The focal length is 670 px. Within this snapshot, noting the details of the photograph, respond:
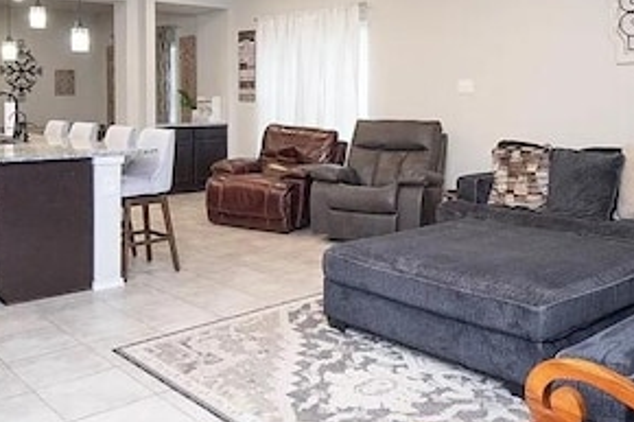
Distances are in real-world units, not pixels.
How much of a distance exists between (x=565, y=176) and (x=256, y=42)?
4363mm

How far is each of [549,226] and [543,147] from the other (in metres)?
0.77

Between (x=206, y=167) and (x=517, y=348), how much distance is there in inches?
239

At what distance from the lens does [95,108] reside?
35.4 ft

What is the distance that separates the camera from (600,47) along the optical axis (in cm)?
481

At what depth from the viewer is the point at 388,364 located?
3.13m

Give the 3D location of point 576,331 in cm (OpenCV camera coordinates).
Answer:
(105, 48, 277)

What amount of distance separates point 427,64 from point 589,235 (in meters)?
2.53

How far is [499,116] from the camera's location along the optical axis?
5.52m

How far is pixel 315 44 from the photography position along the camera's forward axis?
696 centimetres

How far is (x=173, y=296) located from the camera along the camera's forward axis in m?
4.14

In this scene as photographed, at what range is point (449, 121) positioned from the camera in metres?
5.94

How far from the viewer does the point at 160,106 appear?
30.6 feet

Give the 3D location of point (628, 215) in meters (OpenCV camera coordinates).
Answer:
(1.96, 0.02, 4.24)

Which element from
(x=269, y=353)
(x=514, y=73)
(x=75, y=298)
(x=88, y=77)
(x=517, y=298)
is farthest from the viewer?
(x=88, y=77)

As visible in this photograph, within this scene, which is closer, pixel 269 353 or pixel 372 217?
pixel 269 353

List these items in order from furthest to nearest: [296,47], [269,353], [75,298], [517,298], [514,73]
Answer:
[296,47] > [514,73] > [75,298] > [269,353] > [517,298]

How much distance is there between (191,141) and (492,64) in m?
3.95

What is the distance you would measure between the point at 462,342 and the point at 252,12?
5.92 m

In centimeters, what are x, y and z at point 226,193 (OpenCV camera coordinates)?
(-84, -18, 627)

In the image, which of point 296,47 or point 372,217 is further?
point 296,47

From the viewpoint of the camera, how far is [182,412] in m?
2.66

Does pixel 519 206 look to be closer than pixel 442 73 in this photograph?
Yes
